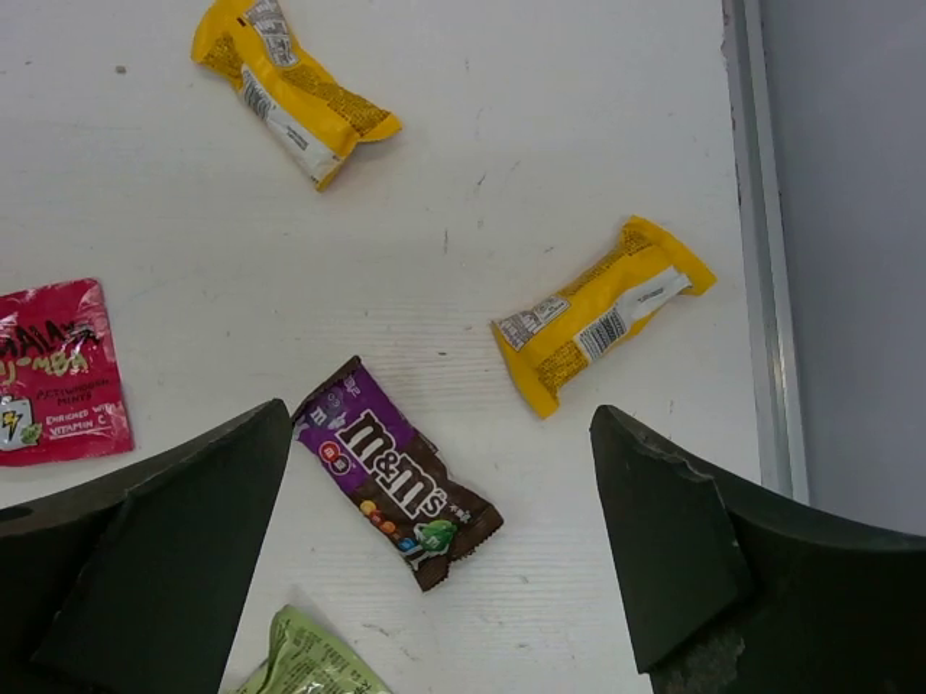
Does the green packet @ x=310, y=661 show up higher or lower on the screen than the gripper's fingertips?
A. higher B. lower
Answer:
B.
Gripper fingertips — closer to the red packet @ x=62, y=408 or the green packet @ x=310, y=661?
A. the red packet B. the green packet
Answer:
B.
